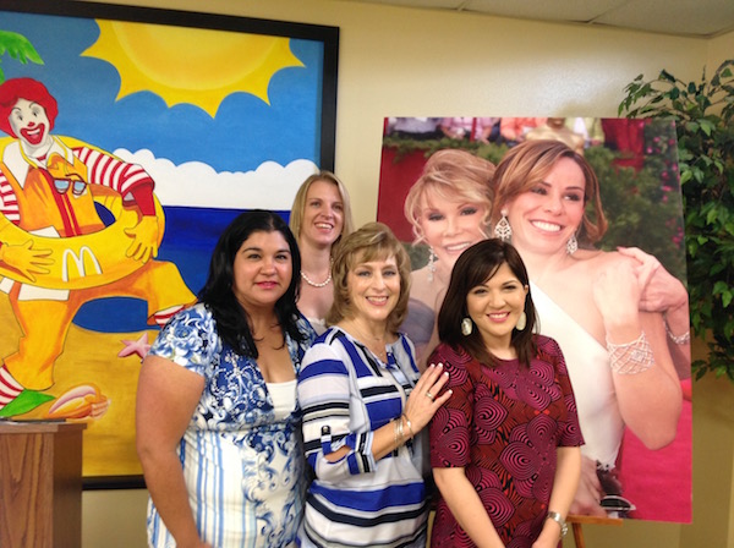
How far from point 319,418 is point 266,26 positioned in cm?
205

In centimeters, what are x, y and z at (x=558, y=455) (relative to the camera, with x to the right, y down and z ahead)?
(54, 52, 176)

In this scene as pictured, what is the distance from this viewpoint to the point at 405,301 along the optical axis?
6.13 ft

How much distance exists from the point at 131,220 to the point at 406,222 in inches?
52.5

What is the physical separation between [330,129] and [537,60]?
3.77 ft

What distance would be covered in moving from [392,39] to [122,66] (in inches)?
50.3

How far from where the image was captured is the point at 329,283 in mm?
2531

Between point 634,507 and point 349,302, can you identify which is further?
point 634,507

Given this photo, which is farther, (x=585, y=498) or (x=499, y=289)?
(x=585, y=498)

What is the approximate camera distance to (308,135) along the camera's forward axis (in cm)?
298

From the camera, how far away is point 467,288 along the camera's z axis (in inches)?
68.2

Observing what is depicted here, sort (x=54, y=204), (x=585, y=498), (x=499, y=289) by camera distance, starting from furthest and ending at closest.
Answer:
(x=54, y=204)
(x=585, y=498)
(x=499, y=289)

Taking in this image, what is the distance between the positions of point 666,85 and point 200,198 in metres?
2.51

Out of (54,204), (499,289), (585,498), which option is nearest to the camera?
(499,289)

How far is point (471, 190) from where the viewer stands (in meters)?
2.34

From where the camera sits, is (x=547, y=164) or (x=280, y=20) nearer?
(x=547, y=164)

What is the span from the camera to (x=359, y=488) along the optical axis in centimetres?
163

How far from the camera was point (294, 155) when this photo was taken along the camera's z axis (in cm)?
297

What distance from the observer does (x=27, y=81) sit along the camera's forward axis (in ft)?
9.03

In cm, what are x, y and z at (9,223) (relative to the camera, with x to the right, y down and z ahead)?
(-160, -23, 277)

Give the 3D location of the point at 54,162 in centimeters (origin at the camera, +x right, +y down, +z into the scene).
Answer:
(-141, -50, 280)

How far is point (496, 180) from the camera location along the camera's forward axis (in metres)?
2.34

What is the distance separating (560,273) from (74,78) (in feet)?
7.45
